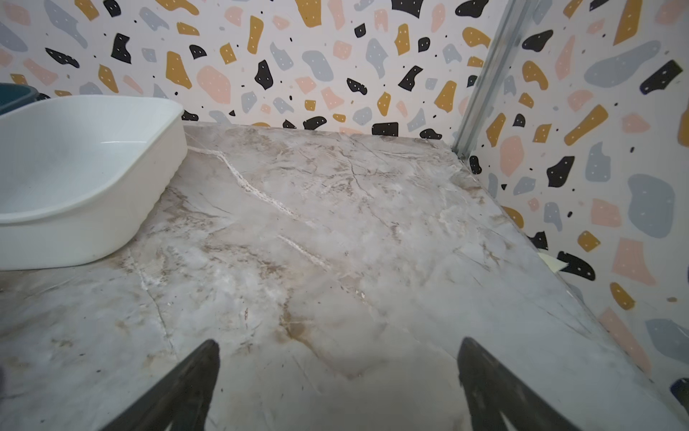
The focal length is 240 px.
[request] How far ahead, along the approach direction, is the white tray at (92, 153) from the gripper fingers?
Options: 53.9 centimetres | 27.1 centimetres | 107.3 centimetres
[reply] 27.1 centimetres
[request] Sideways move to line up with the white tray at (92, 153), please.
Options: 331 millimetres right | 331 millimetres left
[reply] 331 millimetres left
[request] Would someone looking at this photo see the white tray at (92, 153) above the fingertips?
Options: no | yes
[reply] yes
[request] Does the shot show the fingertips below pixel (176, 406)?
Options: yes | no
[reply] no
